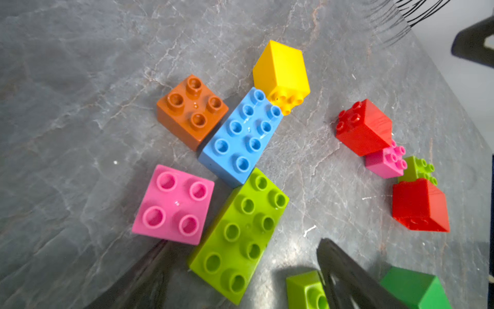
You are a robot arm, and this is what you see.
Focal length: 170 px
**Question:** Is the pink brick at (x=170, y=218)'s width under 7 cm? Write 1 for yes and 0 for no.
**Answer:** 1

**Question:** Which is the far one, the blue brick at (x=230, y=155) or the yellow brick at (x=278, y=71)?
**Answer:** The yellow brick.

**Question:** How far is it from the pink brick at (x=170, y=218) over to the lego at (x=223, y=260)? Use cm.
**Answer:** 3.4 cm.

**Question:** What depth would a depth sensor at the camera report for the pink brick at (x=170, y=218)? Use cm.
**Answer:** 8.5 cm.

